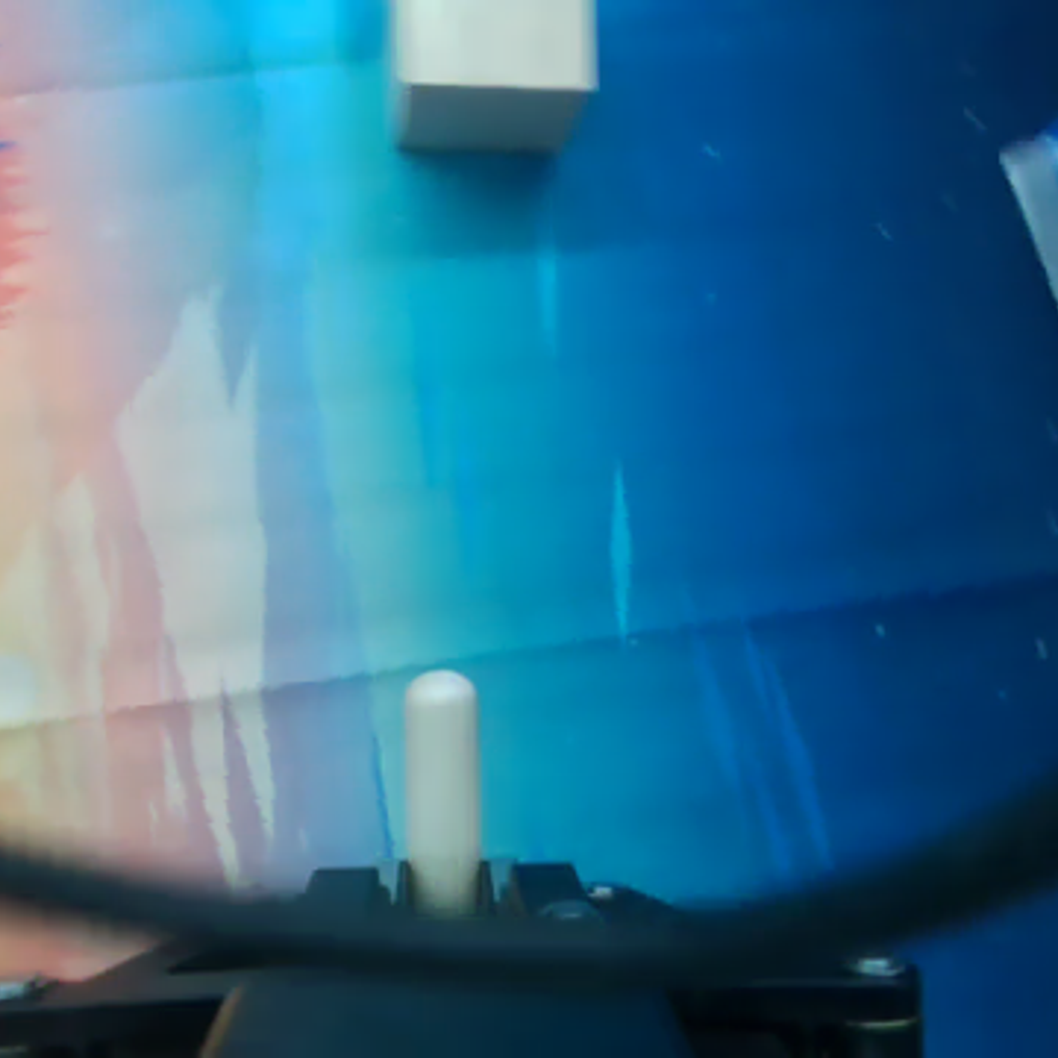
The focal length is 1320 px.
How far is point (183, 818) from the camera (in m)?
0.441
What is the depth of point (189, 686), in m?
0.445
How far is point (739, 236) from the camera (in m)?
0.476
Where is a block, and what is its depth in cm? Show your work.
Location: (495, 57)
Edges: (392, 76), (595, 76)
Size in pixels = 595 - 392 = 203 px
Real size ≈ 6.3 cm
Distance from the camera = focal length * real size / size in pixels = 1320 * 6.3 / 203 = 41.0 cm
